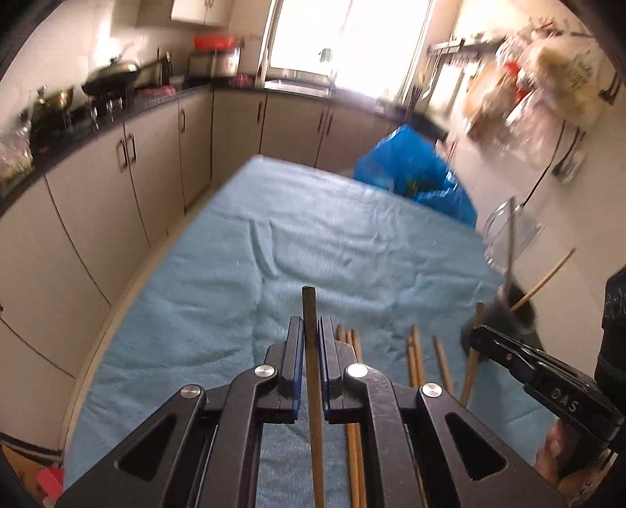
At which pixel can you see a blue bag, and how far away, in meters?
[418, 172], 0.744 meters

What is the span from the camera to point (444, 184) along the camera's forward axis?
2.088 ft

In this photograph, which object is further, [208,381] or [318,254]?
[318,254]

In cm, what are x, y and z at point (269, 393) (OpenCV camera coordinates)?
(-1.4, 4.5, 7.3)

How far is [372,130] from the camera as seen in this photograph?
1228 millimetres

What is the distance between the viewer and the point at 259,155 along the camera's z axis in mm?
1443

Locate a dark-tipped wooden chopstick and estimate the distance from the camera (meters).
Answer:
(308, 312), 0.121 meters

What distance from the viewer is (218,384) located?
196mm

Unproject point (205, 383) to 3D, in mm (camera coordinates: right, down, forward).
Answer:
(-100, 117, 193)

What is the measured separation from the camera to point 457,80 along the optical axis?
92.5 centimetres

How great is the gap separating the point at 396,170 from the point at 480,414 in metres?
0.73

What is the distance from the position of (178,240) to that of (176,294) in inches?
3.67

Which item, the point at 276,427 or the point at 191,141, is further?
the point at 191,141

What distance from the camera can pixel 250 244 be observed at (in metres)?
0.33

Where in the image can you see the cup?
[516, 308]

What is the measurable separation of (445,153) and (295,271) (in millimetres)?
1160

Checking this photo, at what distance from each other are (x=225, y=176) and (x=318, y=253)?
4.962 ft

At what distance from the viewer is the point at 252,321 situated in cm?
25.3

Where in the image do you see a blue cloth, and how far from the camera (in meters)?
(313,242), 0.362 meters

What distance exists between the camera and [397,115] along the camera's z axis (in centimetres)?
126.8

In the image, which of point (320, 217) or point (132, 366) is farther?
point (320, 217)
